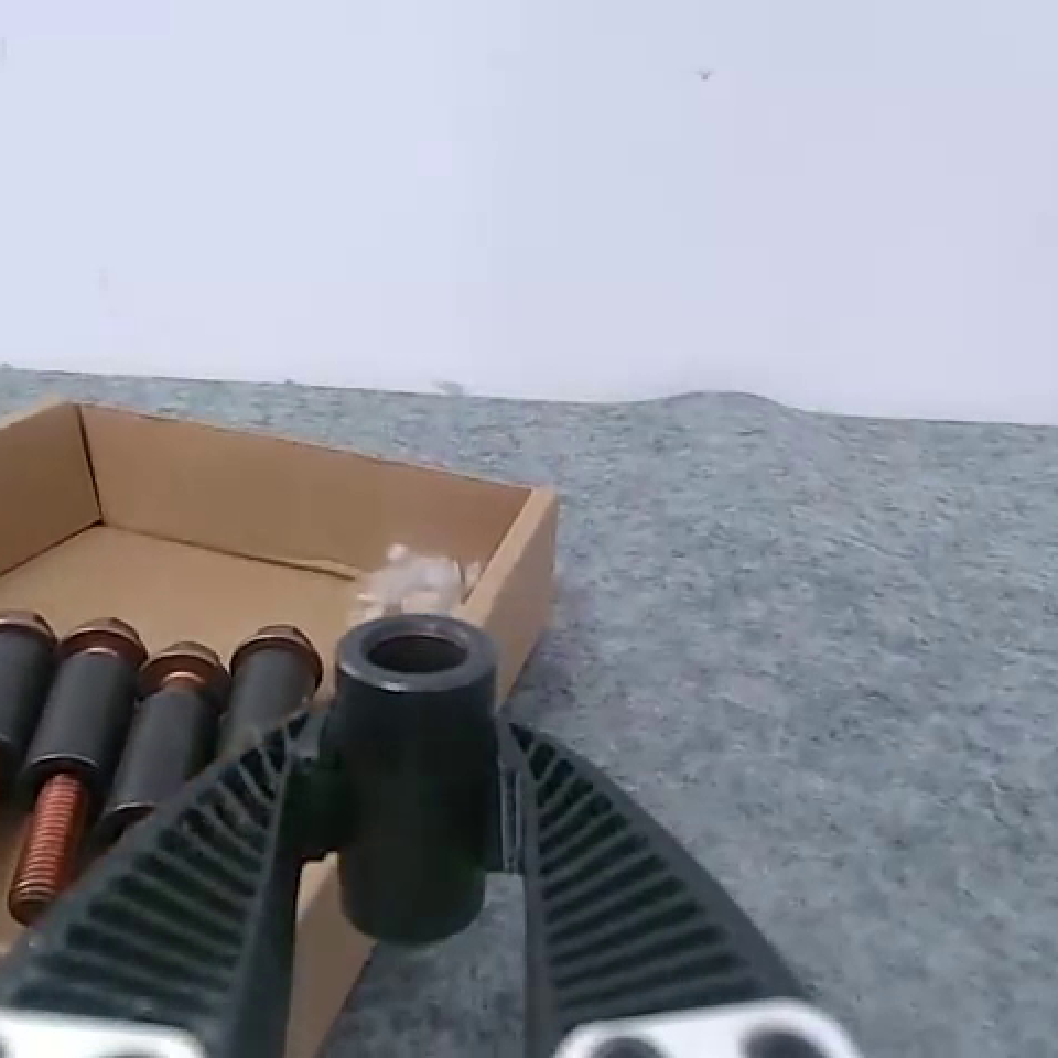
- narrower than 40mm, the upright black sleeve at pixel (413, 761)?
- Yes.
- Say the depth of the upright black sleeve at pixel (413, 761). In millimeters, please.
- 105mm.
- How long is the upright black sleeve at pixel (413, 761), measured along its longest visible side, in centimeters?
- 3.7cm.
